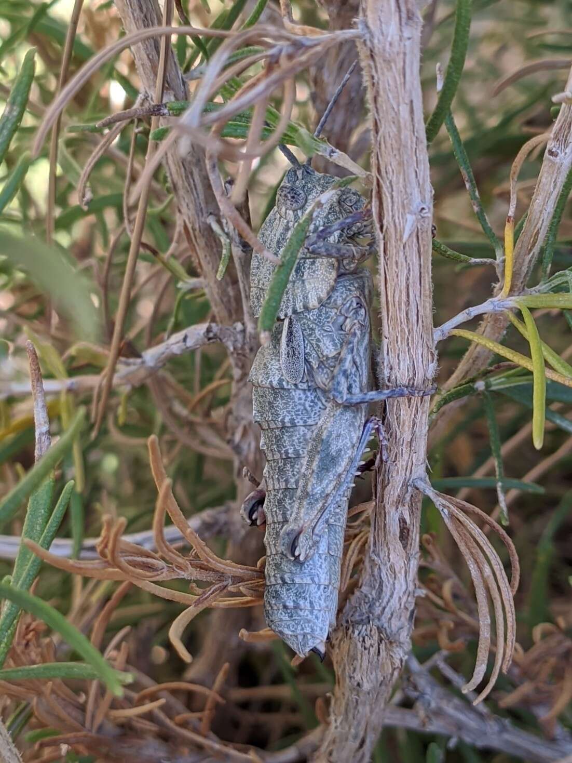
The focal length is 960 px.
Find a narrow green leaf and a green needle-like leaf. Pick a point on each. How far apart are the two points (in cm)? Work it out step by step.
Narrow green leaf: pixel (289, 265), depth ≈ 11.4 cm
Green needle-like leaf: pixel (537, 379), depth ≈ 12.0 cm
Gap in the image plane ≈ 3.4 cm
Depth gap = 12.0 - 11.4 = 0.6 cm
Total distance = sqrt(gap in the image plane^2 + depth gap^2) = sqrt(3.4^2 + 0.6^2) = 3.5 cm
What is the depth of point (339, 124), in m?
0.176
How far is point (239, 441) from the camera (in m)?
0.178
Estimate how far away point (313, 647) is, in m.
0.142
